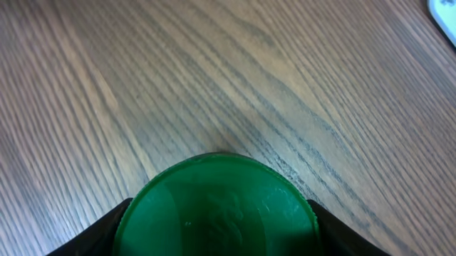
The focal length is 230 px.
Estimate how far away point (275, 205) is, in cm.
7.2
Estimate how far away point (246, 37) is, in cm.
16.8
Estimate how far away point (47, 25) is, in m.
0.17
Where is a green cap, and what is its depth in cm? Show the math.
Position in the image: (219, 206)
Edge pixels: (130, 204), (308, 204)
Span in the image = 308 − 130 = 178 px
Real span ≈ 5.5 cm
Depth = focal length × real span / span in the image = 230 × 5.5 / 178 = 7.1 cm
